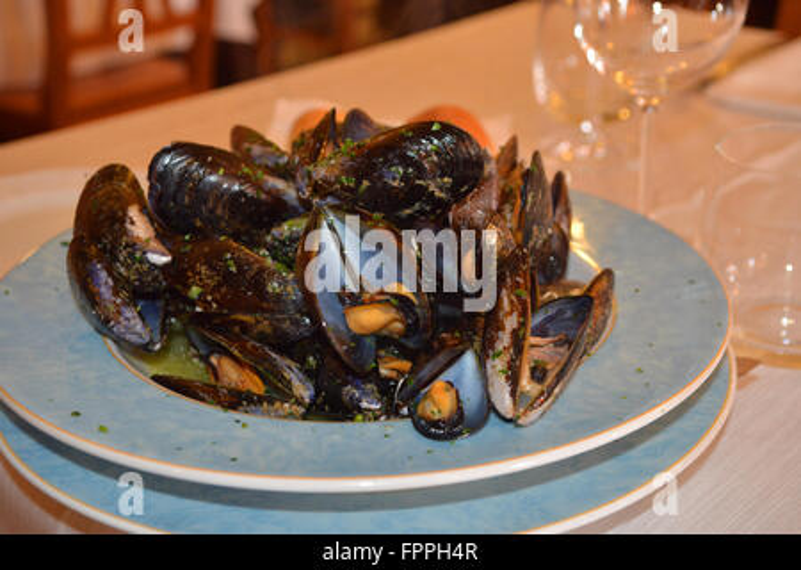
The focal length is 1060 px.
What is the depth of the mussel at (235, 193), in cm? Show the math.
Opposite edges: (147, 181), (304, 208)
Actual span ≈ 5.9 cm
Apparent span = √((304 - 147)² + (208 - 181)²) = 159 px
Depth = focal length × actual span / apparent span = 1060 × 5.9 / 159 = 39.3 cm
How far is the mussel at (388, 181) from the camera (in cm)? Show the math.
Opposite edges: (310, 174), (485, 174)
Actual span ≈ 6.1 cm
Apparent span = 485 - 310 = 175 px
Depth = focal length × actual span / apparent span = 1060 × 6.1 / 175 = 36.9 cm
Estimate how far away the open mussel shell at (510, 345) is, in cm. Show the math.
Opposite edges: (514, 249), (509, 421)
Actual span ≈ 5.3 cm
Apparent span = √((514 - 509)² + (421 - 249)²) = 172 px
Depth = focal length × actual span / apparent span = 1060 × 5.3 / 172 = 32.7 cm
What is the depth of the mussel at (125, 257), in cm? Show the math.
Opposite edges: (126, 167), (112, 340)
Actual span ≈ 6.2 cm
Apparent span = √((126 - 112)² + (340 - 167)²) = 174 px
Depth = focal length × actual span / apparent span = 1060 × 6.2 / 174 = 37.8 cm
